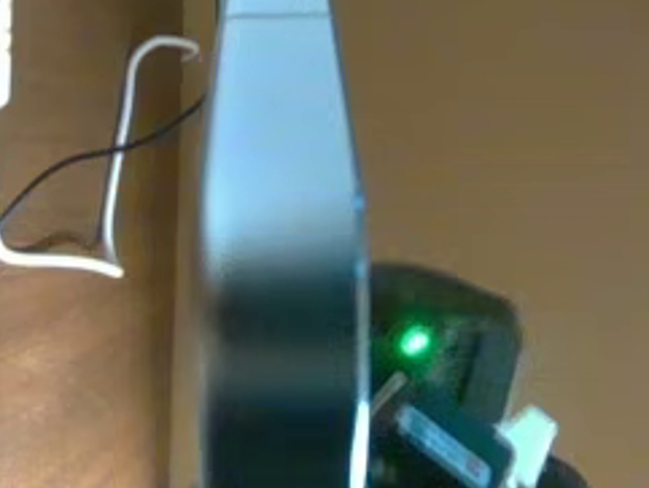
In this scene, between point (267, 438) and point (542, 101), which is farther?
point (542, 101)

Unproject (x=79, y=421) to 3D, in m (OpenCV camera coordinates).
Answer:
(-0.219, 0.158, 0.780)

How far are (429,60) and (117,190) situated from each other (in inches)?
14.00

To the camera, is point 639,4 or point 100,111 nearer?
point 100,111

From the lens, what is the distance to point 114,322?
2.757 ft

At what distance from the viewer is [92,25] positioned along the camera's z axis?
0.748 meters

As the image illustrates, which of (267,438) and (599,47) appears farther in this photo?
(599,47)

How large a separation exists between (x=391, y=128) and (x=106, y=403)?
407mm

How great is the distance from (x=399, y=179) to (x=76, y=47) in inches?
14.80

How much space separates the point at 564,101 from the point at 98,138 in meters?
0.469

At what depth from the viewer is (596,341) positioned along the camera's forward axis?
914 mm

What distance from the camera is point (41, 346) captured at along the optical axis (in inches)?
27.51

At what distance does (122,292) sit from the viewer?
858 millimetres

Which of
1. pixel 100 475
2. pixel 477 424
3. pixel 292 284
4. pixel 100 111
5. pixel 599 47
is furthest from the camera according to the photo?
pixel 599 47

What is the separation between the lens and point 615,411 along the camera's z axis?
91.6cm

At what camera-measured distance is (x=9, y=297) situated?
2.101ft

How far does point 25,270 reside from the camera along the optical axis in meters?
0.665

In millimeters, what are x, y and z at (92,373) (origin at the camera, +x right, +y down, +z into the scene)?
(-213, 118, 798)

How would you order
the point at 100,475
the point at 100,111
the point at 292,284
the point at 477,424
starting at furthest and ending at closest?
the point at 100,475
the point at 100,111
the point at 477,424
the point at 292,284

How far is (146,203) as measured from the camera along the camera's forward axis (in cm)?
90.7

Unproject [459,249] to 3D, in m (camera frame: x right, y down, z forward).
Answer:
(0.141, 0.005, 0.933)

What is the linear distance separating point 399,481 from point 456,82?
70.4 cm

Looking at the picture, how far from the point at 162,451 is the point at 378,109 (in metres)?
0.459
